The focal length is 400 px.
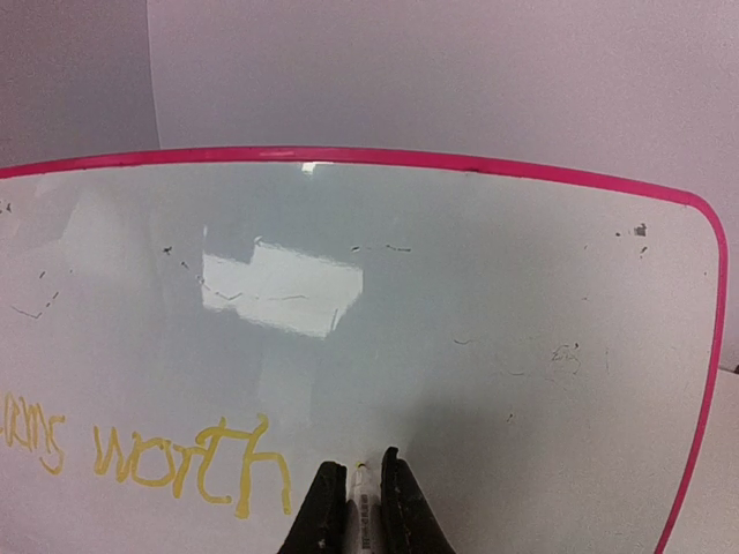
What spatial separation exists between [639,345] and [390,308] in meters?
0.102

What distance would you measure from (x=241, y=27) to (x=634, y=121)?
59.8 centimetres

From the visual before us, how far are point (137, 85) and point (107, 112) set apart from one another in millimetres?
91

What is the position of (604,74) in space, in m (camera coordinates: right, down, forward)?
(0.279, -0.233, 0.356)

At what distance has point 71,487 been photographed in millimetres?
151

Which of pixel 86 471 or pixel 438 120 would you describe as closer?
pixel 86 471

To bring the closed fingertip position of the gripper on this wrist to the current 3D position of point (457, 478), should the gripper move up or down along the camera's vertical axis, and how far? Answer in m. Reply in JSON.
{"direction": "down", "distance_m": 0.025}

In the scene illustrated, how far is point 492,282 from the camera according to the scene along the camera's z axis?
13.9 centimetres

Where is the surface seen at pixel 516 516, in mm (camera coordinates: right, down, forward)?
(62, 95, 132)

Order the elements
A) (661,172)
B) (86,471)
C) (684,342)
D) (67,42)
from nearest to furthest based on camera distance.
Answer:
(684,342), (86,471), (661,172), (67,42)

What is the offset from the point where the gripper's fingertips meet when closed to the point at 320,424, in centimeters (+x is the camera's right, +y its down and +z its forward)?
(-1.7, 0.3, 4.8)

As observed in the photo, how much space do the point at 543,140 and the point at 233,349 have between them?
0.442 metres

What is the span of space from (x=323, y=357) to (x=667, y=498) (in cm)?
17.1

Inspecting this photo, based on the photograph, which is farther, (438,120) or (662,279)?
(438,120)

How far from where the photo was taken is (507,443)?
0.441ft

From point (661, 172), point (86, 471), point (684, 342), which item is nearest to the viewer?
point (684, 342)

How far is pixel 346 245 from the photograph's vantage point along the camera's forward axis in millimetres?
145

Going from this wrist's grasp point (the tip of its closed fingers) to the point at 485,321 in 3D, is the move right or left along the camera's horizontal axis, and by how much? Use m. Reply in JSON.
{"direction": "right", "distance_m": 0.043}

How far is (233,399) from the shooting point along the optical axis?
145 mm

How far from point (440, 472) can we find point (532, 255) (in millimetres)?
88

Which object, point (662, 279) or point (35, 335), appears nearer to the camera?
point (662, 279)

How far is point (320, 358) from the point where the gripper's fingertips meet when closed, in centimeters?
5.7

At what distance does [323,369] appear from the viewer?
0.143 m

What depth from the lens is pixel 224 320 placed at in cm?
14.8

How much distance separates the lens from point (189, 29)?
1.970 feet

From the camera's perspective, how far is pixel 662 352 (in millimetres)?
130

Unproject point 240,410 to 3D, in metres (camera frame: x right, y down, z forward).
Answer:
(-0.047, 0.051, 0.145)
